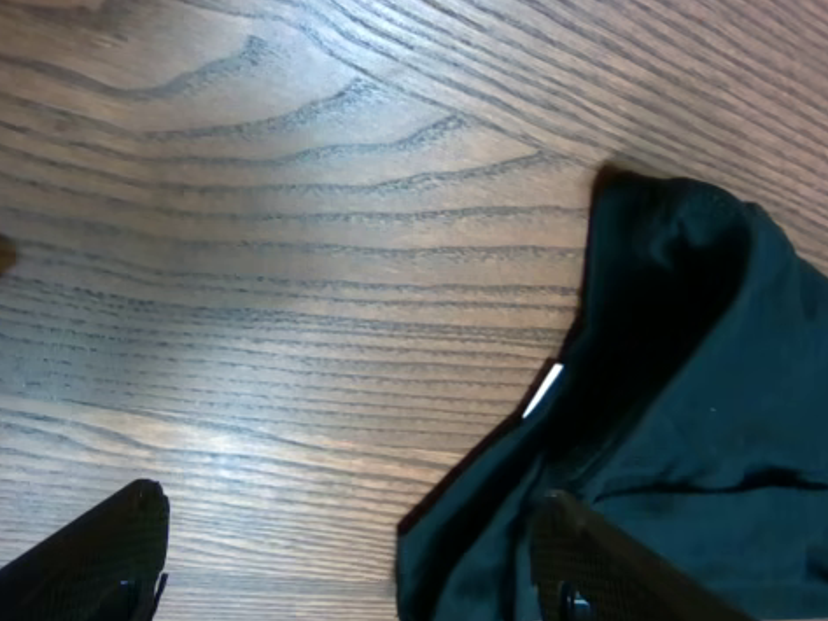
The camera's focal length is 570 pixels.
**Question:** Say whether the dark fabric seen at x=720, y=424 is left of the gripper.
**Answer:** no

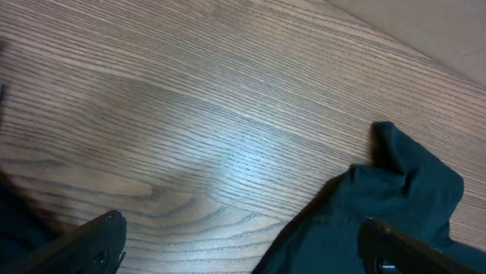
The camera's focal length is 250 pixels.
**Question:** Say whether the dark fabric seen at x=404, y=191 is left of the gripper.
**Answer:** no

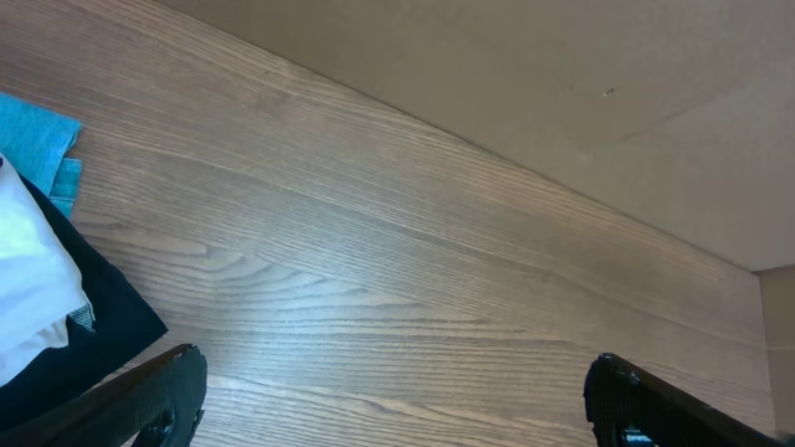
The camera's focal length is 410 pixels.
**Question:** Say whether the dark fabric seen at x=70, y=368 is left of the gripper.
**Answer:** yes

